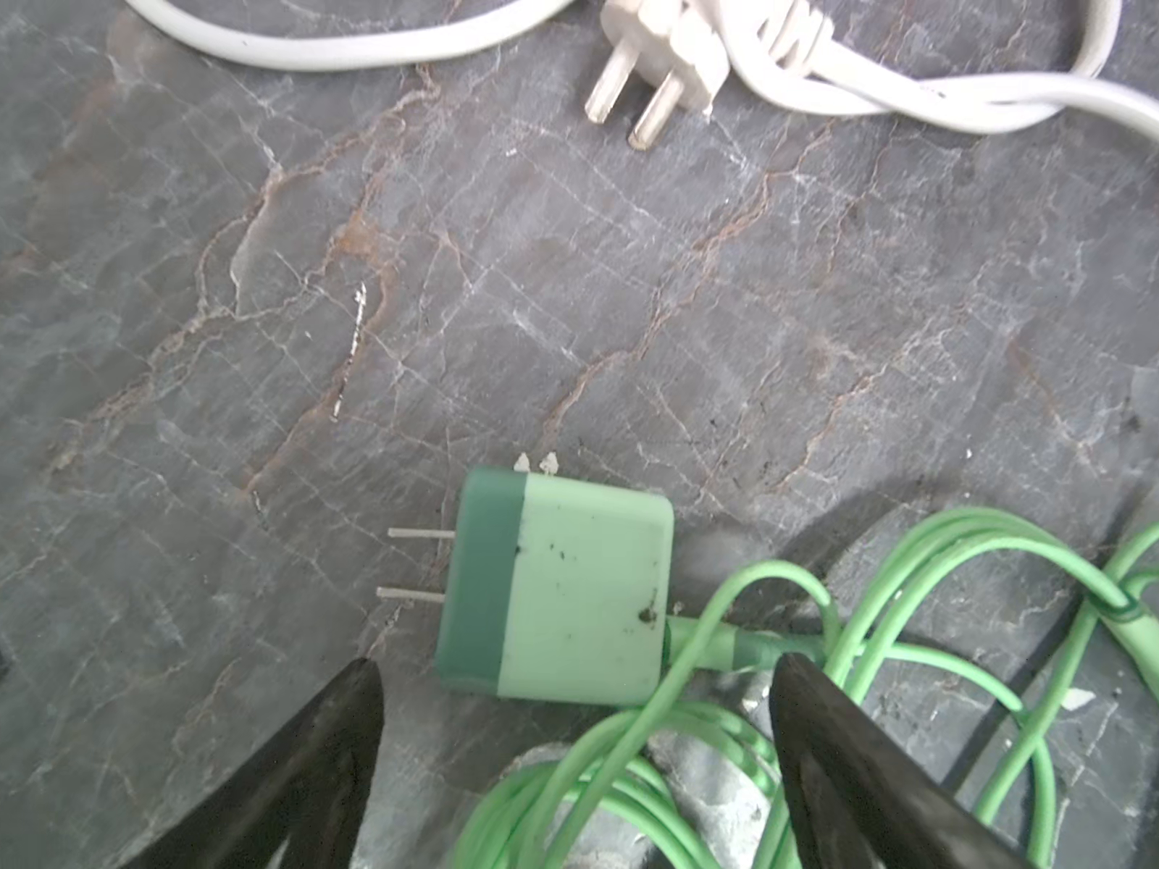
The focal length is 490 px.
need width of the green charger plug @ (558,626)
a: 0.03 metres
b: 0.04 metres
c: 0.02 metres
Answer: b
What is the depth value of the white plug @ (663,38)?
a: 0.08 metres
b: 0.11 metres
Answer: b
What distance separates the green charger plug @ (558,626) from the camera?
a: 0.10 metres
b: 0.22 metres
c: 0.06 metres
d: 0.15 metres
Answer: a
